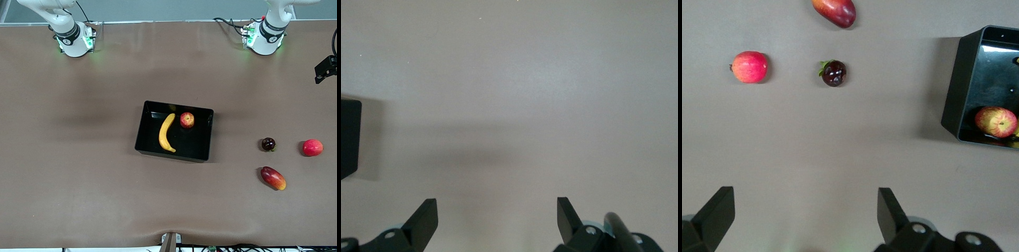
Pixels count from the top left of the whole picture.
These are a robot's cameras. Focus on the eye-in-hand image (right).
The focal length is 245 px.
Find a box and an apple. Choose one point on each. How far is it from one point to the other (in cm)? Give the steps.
Box: at (969, 80), depth ≈ 49.7 cm
Apple: at (996, 121), depth ≈ 53.8 cm
Gap across the image ≈ 12.2 cm
Depth gap = 53.8 - 49.7 = 4.1 cm
Total distance = √(gap across the image² + depth gap²) = √(12.2² + 4.1²) = 12.9 cm
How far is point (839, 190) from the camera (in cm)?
65.6
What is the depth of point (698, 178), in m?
0.669
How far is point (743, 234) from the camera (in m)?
0.693
